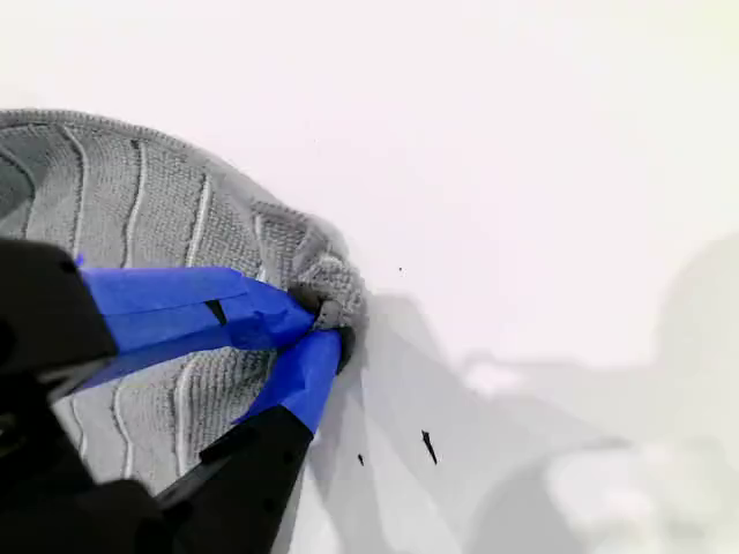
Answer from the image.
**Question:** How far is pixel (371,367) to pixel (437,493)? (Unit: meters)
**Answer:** 0.037 m.

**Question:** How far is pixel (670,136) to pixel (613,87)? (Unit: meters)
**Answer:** 0.015 m.

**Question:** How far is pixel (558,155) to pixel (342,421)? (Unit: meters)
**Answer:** 0.089 m.

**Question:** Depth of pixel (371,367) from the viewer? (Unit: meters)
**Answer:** 0.138 m.

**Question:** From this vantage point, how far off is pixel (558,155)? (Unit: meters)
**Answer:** 0.110 m.

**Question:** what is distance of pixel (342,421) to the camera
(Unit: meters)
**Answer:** 0.146 m.

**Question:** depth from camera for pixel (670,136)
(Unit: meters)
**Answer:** 0.101 m.

